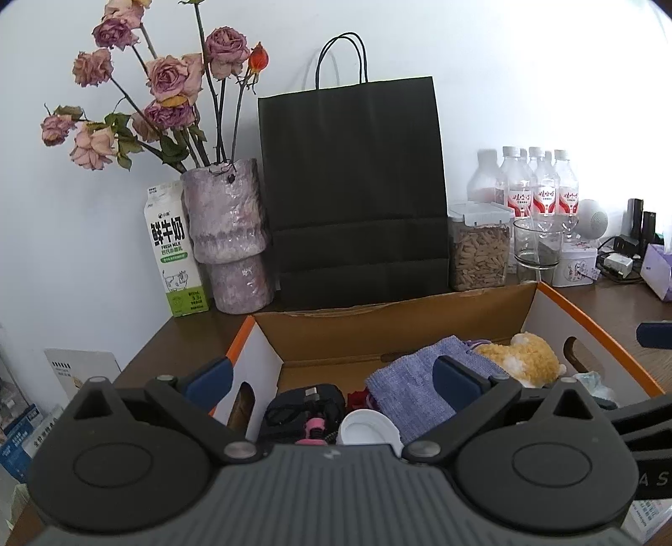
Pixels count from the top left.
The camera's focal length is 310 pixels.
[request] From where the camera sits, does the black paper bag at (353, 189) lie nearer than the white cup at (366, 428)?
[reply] No
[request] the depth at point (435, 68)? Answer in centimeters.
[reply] That's 43.6 cm.
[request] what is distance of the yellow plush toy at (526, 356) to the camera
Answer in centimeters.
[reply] I'd estimate 22.1 cm.
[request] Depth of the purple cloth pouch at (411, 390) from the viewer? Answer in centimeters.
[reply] About 21.5 cm from the camera.
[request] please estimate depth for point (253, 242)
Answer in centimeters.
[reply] The camera is 46.1 cm from point (253, 242).
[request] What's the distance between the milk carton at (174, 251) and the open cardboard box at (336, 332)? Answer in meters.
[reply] Roughly 0.329 m in a straight line.
